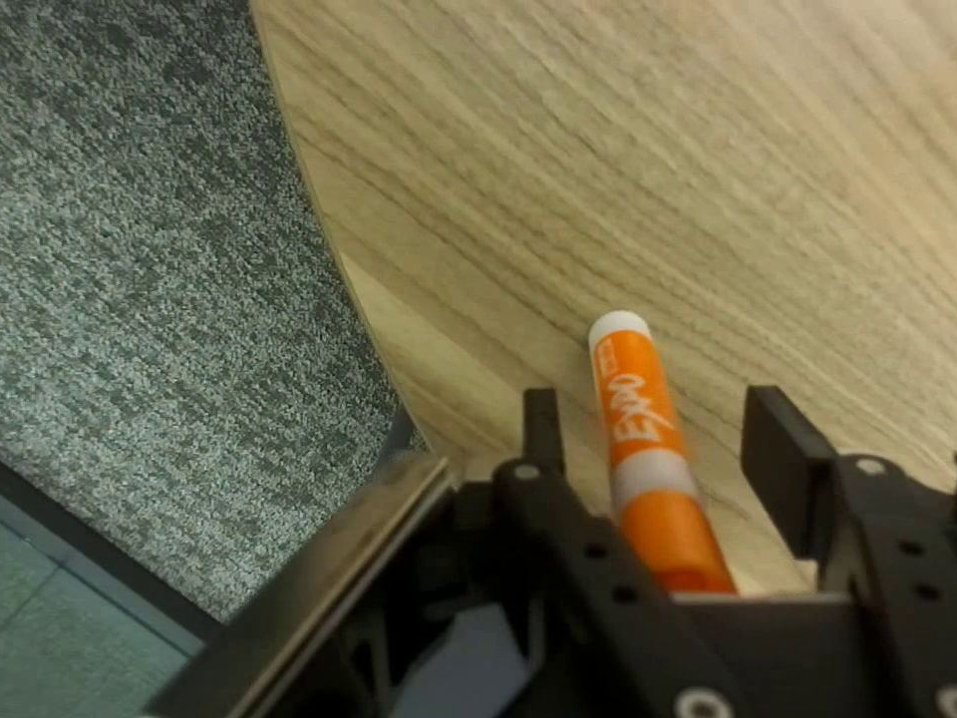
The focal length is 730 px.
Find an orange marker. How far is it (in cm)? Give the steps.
Location: (636, 398)
Endpoints: (609, 474), (685, 449)
Size in pixels = sqrt((685 - 609)^2 + (474 - 449)^2) = 80 px
True size: about 1.7 cm
Depth = focal length * true size / size in pixels = 730 * 1.7 / 80 = 15.5 cm
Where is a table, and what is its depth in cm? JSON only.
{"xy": [791, 248], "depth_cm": 19.8}
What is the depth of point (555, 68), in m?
0.187
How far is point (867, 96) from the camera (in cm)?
18.5
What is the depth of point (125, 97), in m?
0.901
